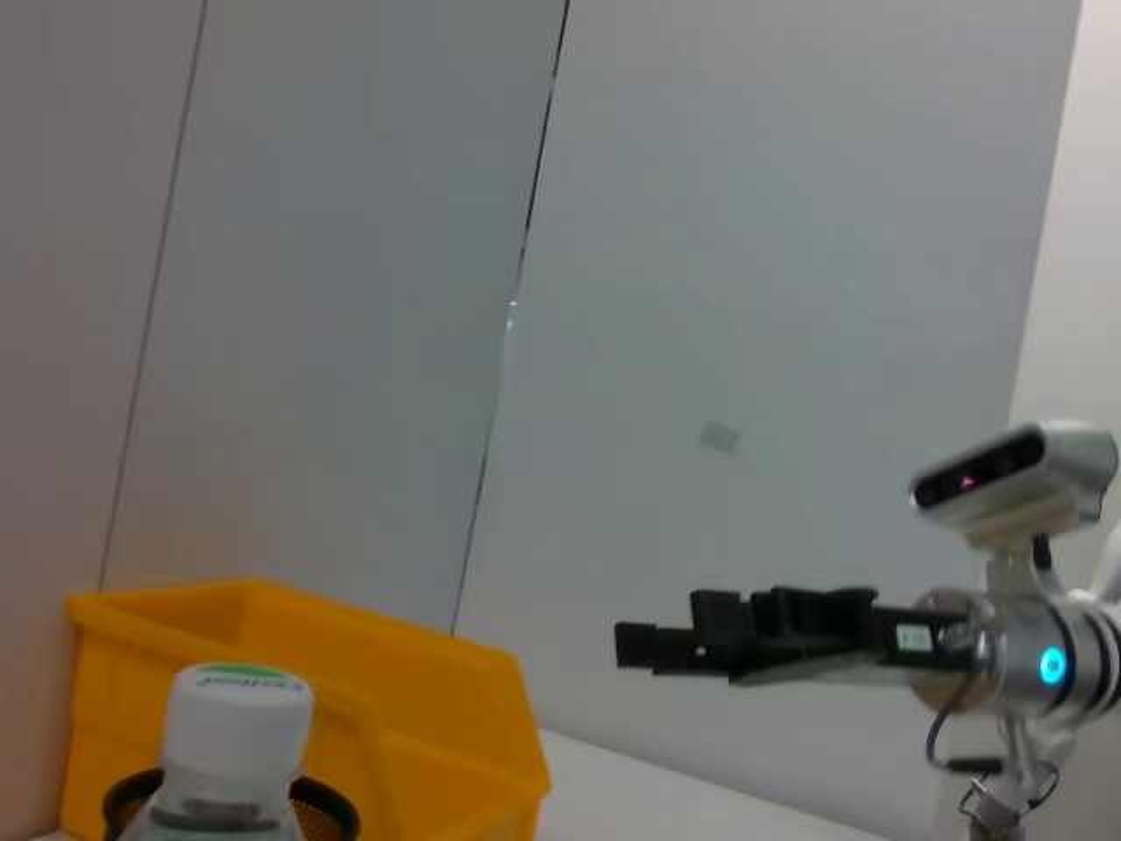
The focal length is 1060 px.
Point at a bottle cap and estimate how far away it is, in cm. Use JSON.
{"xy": [239, 719], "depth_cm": 23.0}
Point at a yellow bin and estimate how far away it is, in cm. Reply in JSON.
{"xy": [423, 731], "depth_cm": 59.2}
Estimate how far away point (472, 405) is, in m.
0.88
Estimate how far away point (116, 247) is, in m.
0.52
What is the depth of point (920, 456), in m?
0.79
